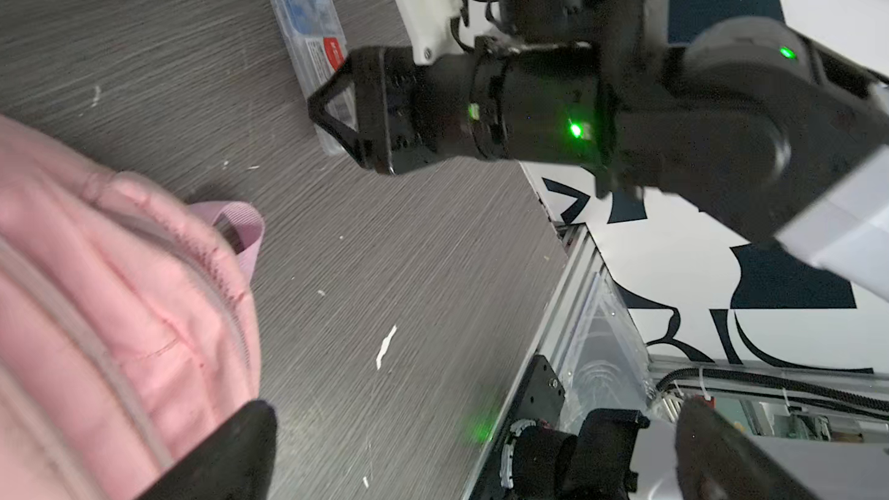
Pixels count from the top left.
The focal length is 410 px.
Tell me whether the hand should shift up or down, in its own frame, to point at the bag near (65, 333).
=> Move the gripper down.
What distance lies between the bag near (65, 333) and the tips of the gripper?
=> It's 16.2 centimetres.
